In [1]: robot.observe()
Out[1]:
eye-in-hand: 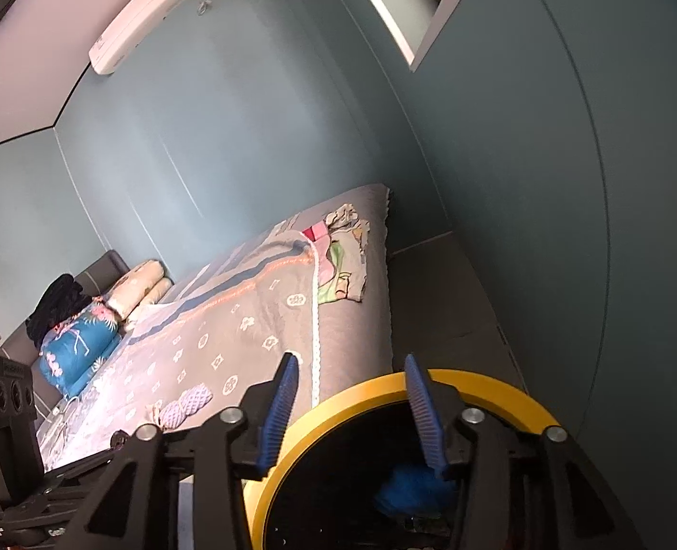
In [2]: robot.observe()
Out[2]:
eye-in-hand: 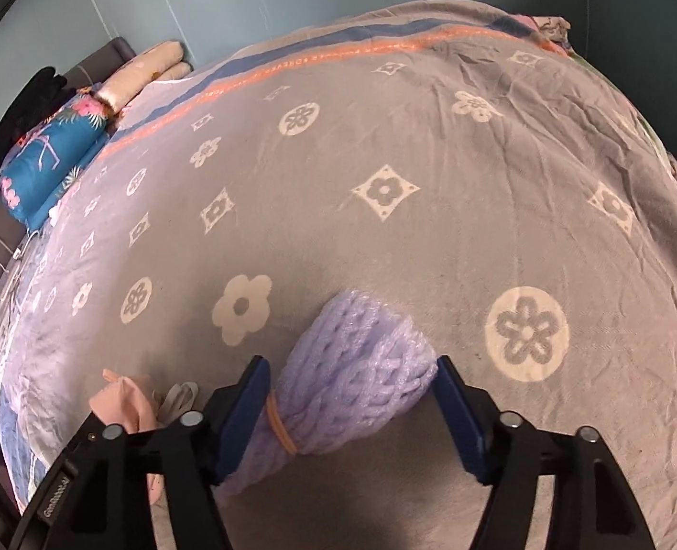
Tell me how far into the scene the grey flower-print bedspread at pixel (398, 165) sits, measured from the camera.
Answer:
0.18 metres
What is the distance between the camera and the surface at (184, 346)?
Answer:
0.17 metres
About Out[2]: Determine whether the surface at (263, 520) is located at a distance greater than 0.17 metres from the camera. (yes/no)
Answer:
No
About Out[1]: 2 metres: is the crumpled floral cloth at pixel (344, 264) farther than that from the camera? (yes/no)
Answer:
No
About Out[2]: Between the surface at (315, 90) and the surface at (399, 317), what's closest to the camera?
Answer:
The surface at (399, 317)
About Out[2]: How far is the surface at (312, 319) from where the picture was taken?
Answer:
0.15 metres
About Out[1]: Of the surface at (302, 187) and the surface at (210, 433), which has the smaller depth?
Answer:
The surface at (210, 433)
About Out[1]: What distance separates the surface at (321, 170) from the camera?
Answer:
1.61 metres
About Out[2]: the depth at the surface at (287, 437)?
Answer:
0.11 metres
